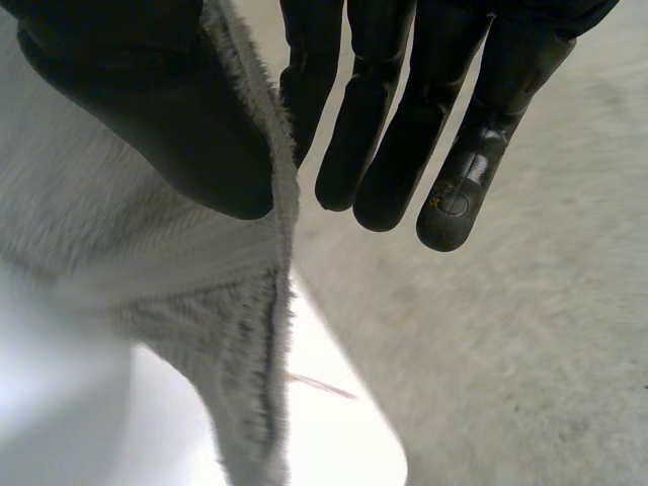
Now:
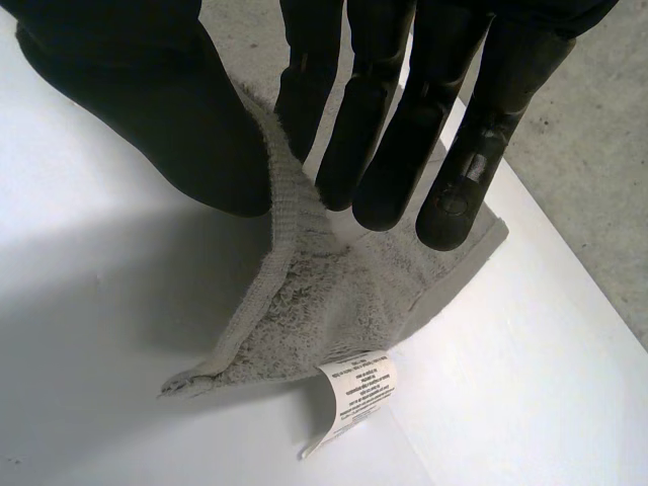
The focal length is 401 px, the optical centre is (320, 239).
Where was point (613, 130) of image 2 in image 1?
[356, 243]
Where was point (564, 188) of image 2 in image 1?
[327, 286]
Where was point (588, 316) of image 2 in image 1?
[333, 398]
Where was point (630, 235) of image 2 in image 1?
[372, 326]
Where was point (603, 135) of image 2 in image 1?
[351, 246]
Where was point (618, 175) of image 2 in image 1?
[361, 279]
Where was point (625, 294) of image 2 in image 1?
[371, 373]
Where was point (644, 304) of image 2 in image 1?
[384, 381]
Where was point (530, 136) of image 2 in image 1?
[302, 241]
